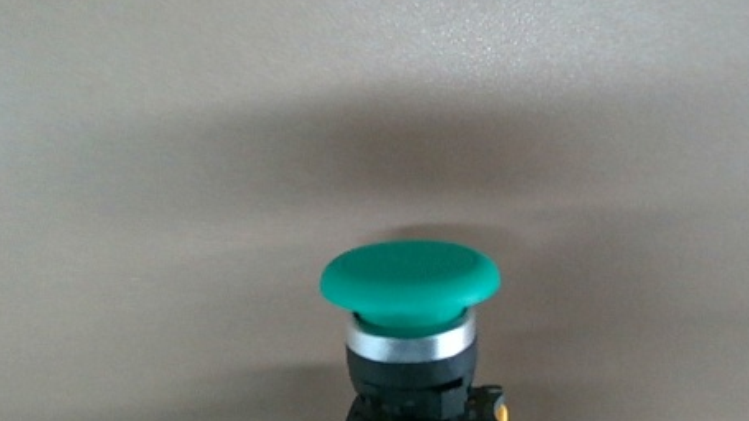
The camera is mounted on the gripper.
the green-capped button_width: 3.7 centimetres
depth to the green-capped button: 12.9 centimetres
